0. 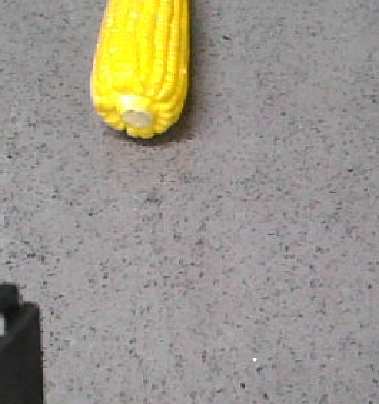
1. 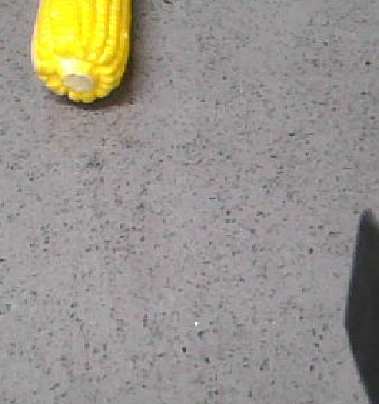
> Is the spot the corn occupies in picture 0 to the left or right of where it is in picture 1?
right
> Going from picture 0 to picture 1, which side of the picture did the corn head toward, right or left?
left
